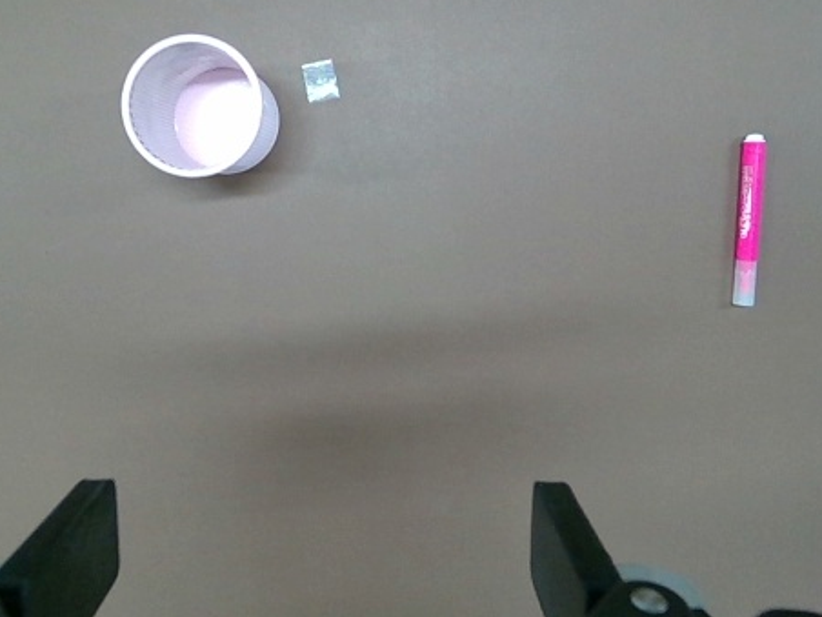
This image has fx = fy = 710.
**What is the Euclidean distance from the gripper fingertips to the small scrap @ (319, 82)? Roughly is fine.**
About 41 cm.

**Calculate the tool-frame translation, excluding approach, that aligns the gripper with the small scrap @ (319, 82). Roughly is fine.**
Left by 3 cm / up by 14 cm.

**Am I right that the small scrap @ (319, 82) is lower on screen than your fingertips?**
No.

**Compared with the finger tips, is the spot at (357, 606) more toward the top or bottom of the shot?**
Bottom.

